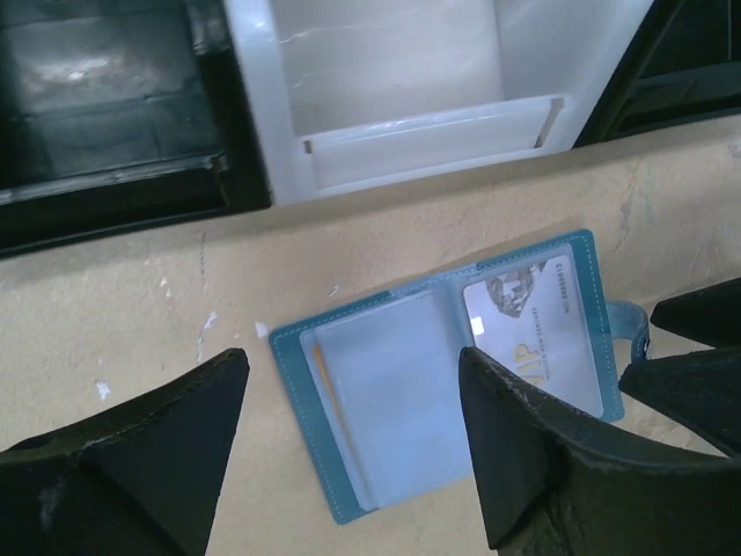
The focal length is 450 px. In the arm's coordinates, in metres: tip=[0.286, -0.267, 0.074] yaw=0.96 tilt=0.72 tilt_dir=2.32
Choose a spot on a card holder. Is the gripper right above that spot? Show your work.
Card holder: at (368, 367)
Going straight down, the gripper lands at: (336, 325)
Gap right in the picture ≈ 0.014 m
Gap up in the picture ≈ -0.020 m
Picture right, in the arm's axes = (cos(yaw), sin(yaw)) = (cos(0.96), sin(0.96)) = (0.574, 0.819)
Picture up, in the arm's axes = (-sin(yaw), cos(yaw)) = (-0.819, 0.574)
Move = gap right × picture right + gap up × picture up = 0.014 × (0.574, 0.819) + (-0.020) × (-0.819, 0.574) = (0.024, 0.000) m
Target = tip + move = (0.286, -0.267) + (0.024, 0.000) = (0.310, -0.267) m
Distance to move = √(0.024² + 0.000²) = 0.024 m
Lined up (within 0.02 m)? 0.024 ≥ 0.02, so no
